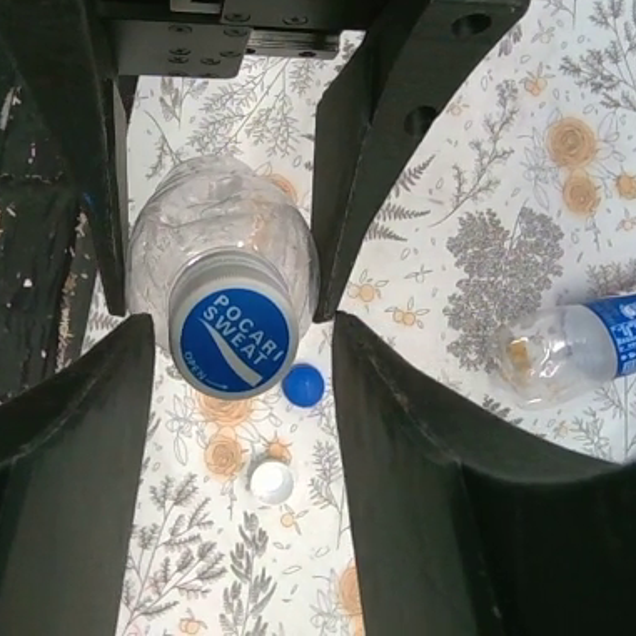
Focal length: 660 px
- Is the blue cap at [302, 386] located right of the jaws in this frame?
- yes
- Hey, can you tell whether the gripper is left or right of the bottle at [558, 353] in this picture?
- left
